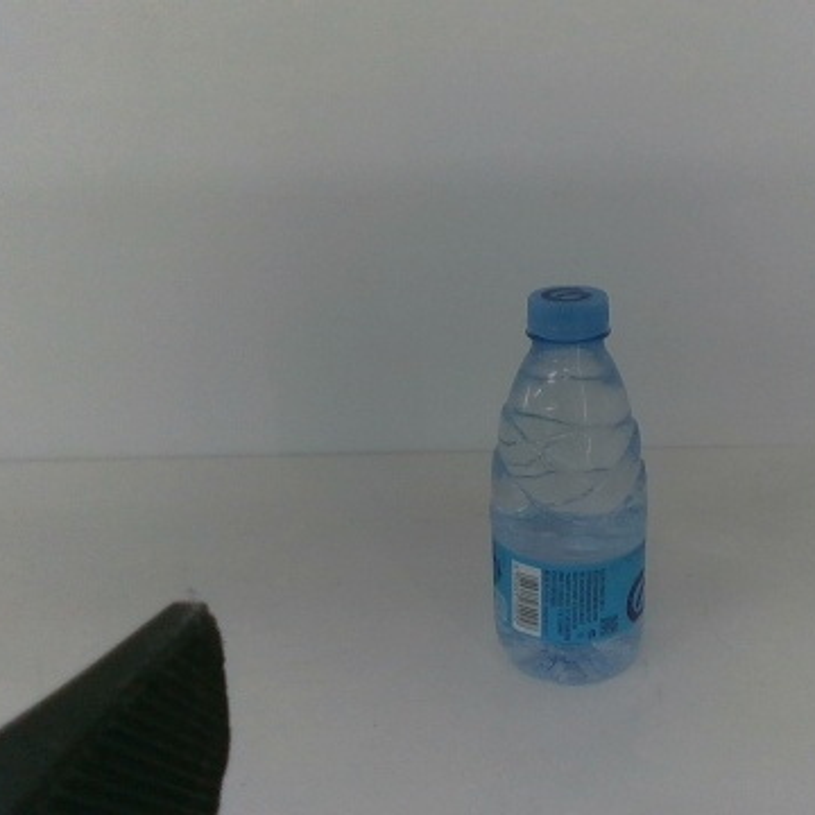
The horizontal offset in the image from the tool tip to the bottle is 0.03 meters to the right.
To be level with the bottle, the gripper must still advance 0.26 meters.
